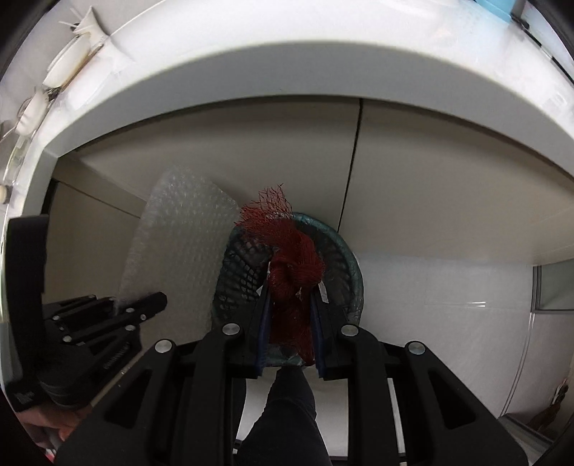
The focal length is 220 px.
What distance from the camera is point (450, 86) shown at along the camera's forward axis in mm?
79

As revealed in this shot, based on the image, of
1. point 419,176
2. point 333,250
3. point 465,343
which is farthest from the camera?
point 465,343

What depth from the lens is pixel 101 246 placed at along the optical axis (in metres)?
0.315

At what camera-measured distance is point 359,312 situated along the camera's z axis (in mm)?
336

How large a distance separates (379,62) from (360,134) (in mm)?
92

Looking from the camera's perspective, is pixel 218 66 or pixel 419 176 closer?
pixel 218 66

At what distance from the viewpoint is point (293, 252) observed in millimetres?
118

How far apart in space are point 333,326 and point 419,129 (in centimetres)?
16.5

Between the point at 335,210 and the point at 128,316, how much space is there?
0.347 meters

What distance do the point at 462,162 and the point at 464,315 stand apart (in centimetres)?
89.6

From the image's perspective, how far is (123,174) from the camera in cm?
30.2

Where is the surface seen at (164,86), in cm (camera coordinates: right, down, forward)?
(-8.6, -9.9, 10.6)

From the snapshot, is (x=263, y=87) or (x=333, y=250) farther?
(x=333, y=250)

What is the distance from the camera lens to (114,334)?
9.5cm

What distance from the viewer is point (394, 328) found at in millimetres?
752

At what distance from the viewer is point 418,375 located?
0.049 metres

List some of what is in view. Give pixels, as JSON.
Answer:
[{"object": "bunched red net bag", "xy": [292, 272]}]

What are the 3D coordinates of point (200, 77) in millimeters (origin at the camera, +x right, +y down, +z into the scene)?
(-56, -96, 102)
